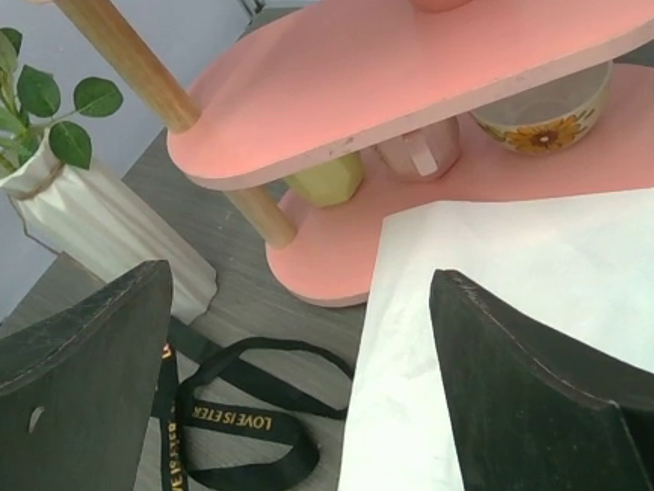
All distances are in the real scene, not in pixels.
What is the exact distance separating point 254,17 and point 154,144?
31.2 centimetres

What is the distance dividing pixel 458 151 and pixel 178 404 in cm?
34.3

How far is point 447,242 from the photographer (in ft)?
1.593

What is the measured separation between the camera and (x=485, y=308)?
4.43 inches

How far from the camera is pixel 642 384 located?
0.255 feet

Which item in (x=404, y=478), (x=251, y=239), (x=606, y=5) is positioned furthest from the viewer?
(x=251, y=239)

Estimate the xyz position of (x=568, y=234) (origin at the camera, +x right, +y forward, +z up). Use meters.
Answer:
(0.183, 0.452, 0.008)

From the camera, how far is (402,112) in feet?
1.179

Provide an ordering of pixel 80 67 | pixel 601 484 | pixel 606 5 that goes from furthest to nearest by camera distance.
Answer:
pixel 80 67 → pixel 606 5 → pixel 601 484

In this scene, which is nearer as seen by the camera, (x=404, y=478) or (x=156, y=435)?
(x=404, y=478)

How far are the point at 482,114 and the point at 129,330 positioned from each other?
0.400 metres

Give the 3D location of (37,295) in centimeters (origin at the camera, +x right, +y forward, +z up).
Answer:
(-38.1, 76.6, -6.5)

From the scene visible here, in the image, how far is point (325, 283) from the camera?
0.529 m

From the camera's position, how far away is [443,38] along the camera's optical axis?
15.03 inches

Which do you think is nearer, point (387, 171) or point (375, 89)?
point (375, 89)

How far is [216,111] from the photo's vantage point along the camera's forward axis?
45.4 centimetres

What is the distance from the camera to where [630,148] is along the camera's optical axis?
0.466m

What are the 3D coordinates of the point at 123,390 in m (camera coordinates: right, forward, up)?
(-0.040, 0.115, -0.028)

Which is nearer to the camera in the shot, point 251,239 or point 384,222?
point 384,222

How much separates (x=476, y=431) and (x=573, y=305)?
0.351 metres

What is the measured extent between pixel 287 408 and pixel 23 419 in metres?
0.442

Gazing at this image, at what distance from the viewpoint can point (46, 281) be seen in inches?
30.43

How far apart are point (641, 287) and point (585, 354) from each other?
37.5 centimetres
